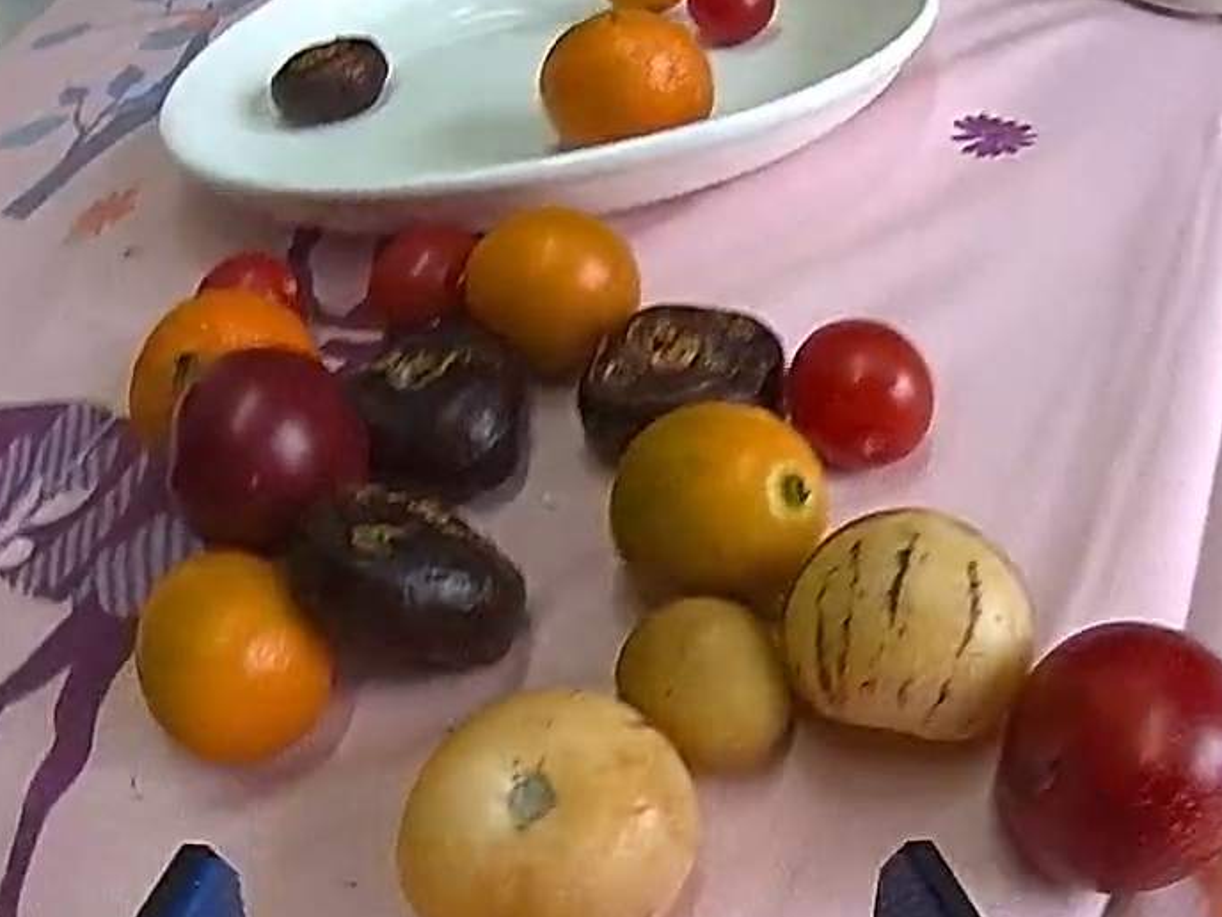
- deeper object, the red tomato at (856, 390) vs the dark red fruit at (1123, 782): The red tomato
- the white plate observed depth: 0.398 m
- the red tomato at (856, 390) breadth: 0.029 m
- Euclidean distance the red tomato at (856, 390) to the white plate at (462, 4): 0.295 m
